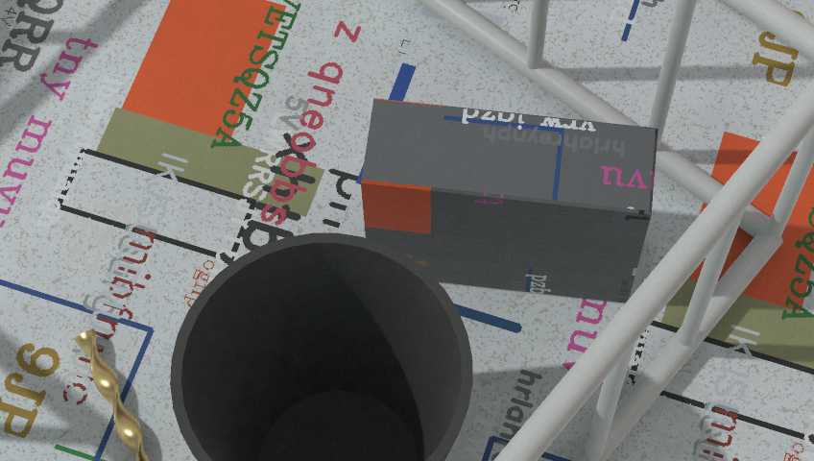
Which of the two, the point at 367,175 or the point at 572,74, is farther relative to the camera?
the point at 572,74

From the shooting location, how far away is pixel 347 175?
595mm

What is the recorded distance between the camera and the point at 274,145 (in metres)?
0.600

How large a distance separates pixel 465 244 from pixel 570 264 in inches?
1.34

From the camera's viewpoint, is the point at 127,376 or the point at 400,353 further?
the point at 127,376

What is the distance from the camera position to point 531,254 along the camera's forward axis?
54.8 cm

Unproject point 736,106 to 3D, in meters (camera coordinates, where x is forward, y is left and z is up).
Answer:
(0.603, -0.113, 0.043)

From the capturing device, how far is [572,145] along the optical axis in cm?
51.9

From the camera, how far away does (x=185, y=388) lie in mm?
471

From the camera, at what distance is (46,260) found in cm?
58.3

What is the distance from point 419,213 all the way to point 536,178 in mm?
39

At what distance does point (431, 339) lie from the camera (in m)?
0.495

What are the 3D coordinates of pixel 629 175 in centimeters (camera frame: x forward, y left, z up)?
(51.5, -6.5, 1.6)

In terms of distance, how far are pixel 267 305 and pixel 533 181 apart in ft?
0.281

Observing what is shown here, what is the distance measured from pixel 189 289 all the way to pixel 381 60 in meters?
0.106

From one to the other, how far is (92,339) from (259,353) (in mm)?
73

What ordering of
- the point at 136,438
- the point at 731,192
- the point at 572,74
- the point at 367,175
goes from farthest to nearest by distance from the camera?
the point at 572,74 > the point at 136,438 > the point at 367,175 > the point at 731,192

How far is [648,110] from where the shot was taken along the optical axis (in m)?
0.603

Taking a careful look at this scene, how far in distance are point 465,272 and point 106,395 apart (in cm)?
12.1

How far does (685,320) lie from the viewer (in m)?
0.543

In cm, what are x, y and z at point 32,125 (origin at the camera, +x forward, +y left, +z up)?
(60.4, 12.9, 3.6)

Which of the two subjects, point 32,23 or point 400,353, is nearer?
point 400,353

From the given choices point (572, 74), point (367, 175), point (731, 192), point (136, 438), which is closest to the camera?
point (731, 192)
